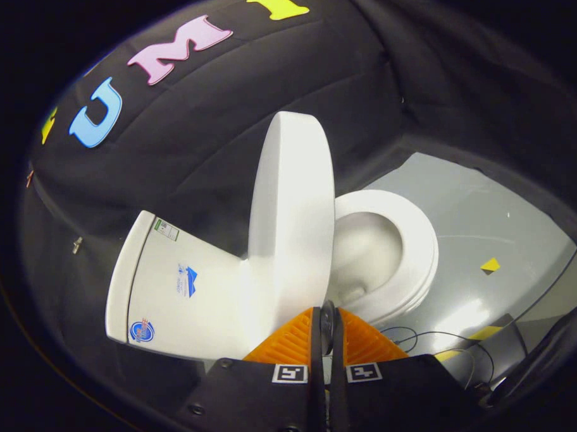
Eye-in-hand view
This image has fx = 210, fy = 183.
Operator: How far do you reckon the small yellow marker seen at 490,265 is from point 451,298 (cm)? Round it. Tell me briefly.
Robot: Just about 19 cm.
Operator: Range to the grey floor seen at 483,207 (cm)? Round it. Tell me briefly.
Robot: 52 cm, roughly.
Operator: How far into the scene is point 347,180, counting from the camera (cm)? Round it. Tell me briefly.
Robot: The camera is 100 cm from point 347,180.
